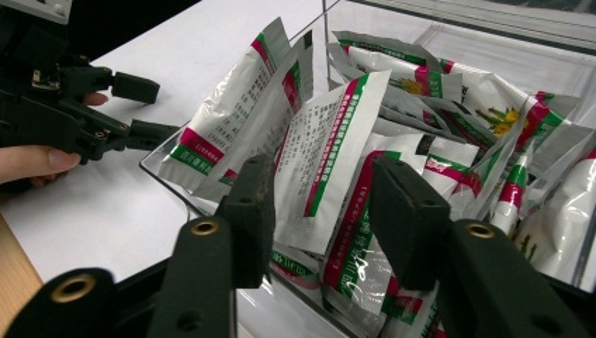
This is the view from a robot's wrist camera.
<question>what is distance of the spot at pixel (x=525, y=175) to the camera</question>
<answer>9.6 cm</answer>
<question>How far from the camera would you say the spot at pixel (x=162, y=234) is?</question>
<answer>22.0 cm</answer>
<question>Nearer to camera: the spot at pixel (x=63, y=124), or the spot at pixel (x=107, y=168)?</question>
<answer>the spot at pixel (x=63, y=124)</answer>
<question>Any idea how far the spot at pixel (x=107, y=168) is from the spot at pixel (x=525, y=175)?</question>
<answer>29.5 cm</answer>
